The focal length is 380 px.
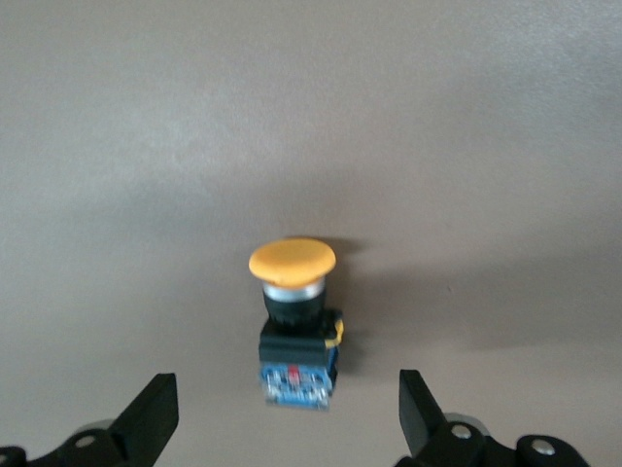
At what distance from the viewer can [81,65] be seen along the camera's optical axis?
18.3 cm

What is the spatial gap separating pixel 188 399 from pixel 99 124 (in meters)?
0.165

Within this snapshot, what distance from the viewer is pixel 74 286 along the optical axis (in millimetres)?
222

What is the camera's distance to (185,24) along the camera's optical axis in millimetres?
168

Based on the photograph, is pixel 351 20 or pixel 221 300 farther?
pixel 221 300

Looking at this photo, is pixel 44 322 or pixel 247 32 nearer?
pixel 247 32

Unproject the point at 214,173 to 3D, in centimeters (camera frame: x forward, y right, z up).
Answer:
(18.6, -4.9, 3.2)

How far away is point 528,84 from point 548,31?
0.76 inches

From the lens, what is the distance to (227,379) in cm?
22.1

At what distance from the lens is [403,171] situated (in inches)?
6.64

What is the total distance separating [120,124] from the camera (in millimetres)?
188

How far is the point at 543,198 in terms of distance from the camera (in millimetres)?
160

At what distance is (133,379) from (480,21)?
0.264 meters

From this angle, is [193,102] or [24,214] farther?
[24,214]

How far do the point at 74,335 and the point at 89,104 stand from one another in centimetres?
14.0

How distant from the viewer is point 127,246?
0.207 m

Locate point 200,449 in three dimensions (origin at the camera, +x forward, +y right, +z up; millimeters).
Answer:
(240, -73, -135)

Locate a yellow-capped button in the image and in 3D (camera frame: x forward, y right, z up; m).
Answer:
[294,321], at (0.171, -0.009, -0.038)
